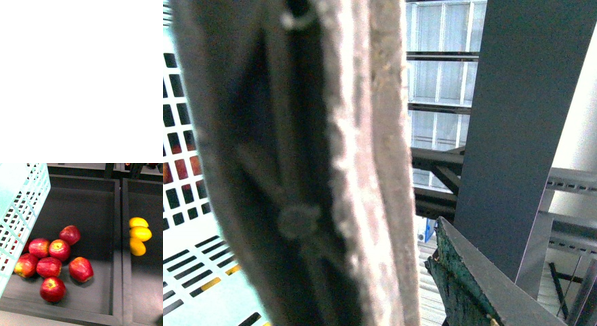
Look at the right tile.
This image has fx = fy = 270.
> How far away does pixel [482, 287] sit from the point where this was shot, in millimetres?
About 66mm.
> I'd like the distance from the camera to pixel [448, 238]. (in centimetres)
About 8.4cm.
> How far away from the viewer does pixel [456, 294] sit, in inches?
About 3.1in.
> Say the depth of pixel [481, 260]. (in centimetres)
About 7.5cm.
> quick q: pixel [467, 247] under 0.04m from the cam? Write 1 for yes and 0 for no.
0
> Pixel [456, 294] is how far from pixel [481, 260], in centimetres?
About 1.4cm.
